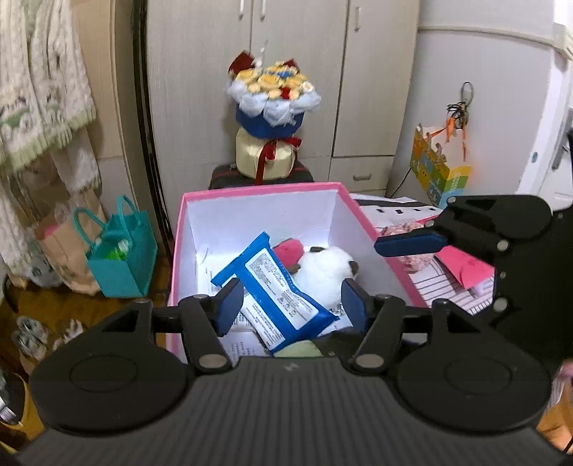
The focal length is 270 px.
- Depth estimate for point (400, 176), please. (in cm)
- 122.0 cm.
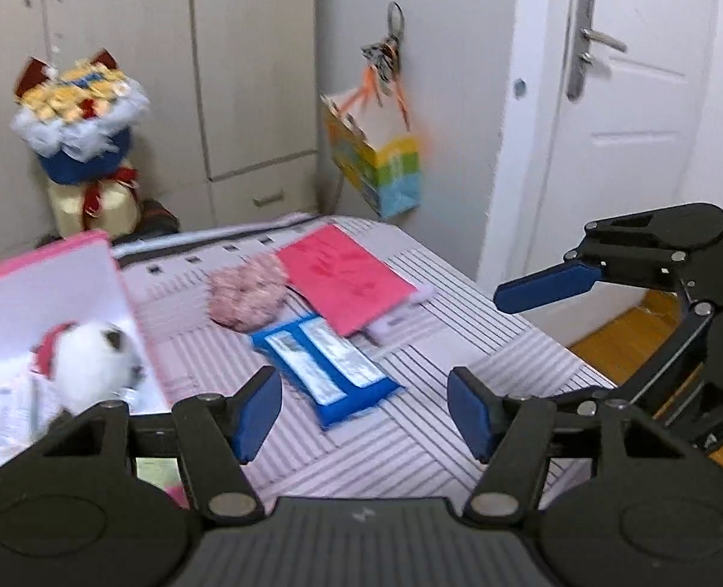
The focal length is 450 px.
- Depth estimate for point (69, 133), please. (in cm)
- 60.3 cm.
